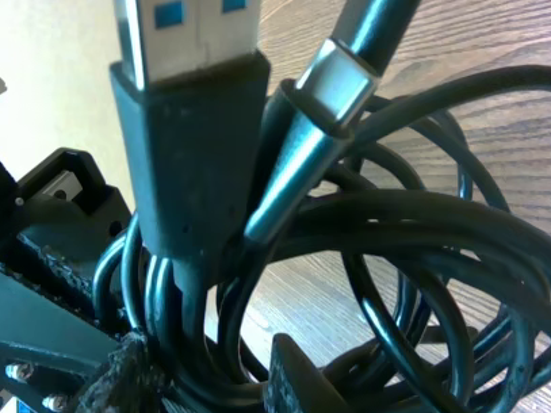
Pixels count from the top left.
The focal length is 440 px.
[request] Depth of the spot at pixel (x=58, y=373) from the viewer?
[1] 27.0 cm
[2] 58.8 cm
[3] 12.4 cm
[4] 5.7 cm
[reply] [3]
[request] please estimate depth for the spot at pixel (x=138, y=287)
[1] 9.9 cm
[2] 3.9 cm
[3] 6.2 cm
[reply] [1]
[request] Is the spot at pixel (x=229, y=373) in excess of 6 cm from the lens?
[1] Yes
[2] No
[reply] [1]
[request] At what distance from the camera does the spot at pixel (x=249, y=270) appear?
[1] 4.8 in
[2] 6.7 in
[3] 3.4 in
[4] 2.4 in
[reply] [3]
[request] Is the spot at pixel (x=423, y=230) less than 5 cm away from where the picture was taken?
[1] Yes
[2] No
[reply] [2]
